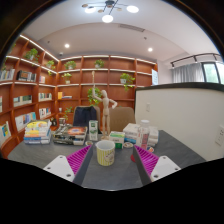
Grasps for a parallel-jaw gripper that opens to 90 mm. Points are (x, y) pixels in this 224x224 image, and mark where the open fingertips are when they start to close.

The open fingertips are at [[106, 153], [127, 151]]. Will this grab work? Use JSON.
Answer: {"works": false, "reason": "slips"}

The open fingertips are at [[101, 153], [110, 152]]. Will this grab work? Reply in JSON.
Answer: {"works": false, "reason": "too_narrow"}

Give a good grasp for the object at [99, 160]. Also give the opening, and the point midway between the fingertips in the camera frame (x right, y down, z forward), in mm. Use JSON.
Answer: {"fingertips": [[95, 150], [116, 150]], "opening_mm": 90, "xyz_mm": [-30, 166, 347]}

